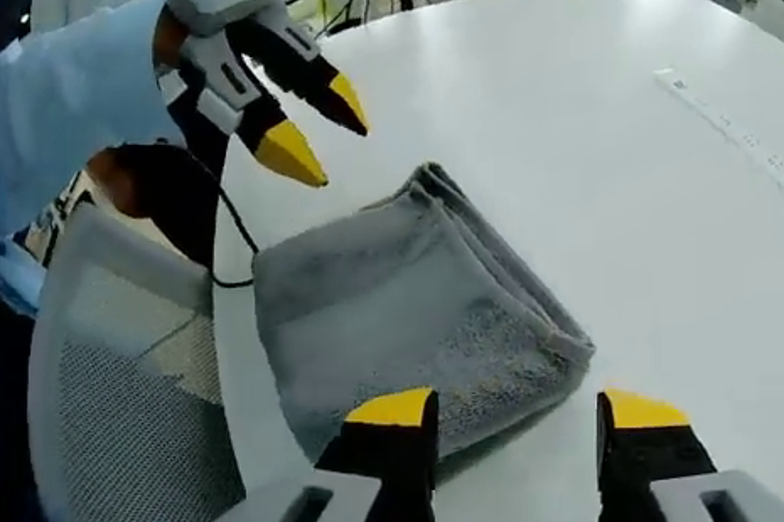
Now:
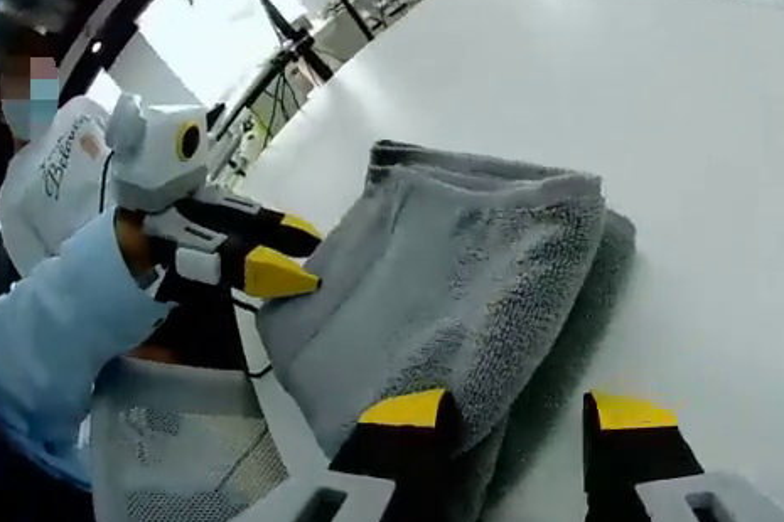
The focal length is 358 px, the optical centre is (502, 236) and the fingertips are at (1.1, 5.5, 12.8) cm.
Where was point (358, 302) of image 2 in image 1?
[358, 309]
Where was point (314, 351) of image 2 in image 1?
[302, 328]
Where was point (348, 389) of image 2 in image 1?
[328, 380]
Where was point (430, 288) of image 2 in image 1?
[429, 339]
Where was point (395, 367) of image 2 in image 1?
[380, 383]
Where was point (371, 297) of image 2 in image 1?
[372, 312]
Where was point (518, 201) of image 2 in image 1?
[530, 324]
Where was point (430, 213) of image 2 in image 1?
[452, 273]
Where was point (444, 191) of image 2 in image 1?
[470, 262]
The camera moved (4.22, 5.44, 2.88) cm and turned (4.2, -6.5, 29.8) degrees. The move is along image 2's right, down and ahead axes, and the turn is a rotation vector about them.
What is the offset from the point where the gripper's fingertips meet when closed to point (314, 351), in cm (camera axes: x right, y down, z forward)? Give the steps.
In image 1: (302, 328)
Lens distortion: large, but it mostly cancels out here
With the camera's turn undone = (302, 328) rotated by (-4.2, 6.5, -29.8) degrees = (421, 427)
Parallax in x = 421 − 314 = 107 px
Pixels from centre = 421 − 502 = -81 px
Depth = (focal length × move right − pixels from centre × move ahead) / parallax = (358 × 4.22 − (-81) × 2.88) / 107 = (1510.76 − (-233.28)) / 107 = 1744.04 / 107 = 16.3 cm
Right of the camera ≈ -9.9 cm
Down from the camera ≈ 6.1 cm
Offset = (right, down, depth) − fingertips = (-9.9, 6.1, 16.3) − (1.1, 5.5, 12.8) = (-11.0, 0.6, 3.5) cm
Would the fingertips close on that exact spot? no
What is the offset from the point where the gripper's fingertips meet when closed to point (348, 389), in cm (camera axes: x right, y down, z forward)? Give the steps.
In image 1: (328, 380)
Lens distortion: large, but it mostly cancels out here
With the camera's turn undone = (328, 380) rotated by (-4.2, 6.5, -29.8) degrees = (468, 463)
Parallax in x = 468 − 348 = 120 px
Pixels from centre = 468 − 502 = -34 px
Depth = (focal length × move right − pixels from centre × move ahead) / parallax = (358 × 4.22 − (-34) × 2.88) / 120 = (1510.76 − (-97.92)) / 120 = 1608.68 / 120 = 13.4 cm
Right of the camera ≈ -6.7 cm
Down from the camera ≈ 6.6 cm
Offset = (right, down, depth) − fingertips = (-6.7, 6.6, 13.4) − (1.1, 5.5, 12.8) = (-7.8, 1.1, 0.6) cm
Would the fingertips close on that exact spot? no
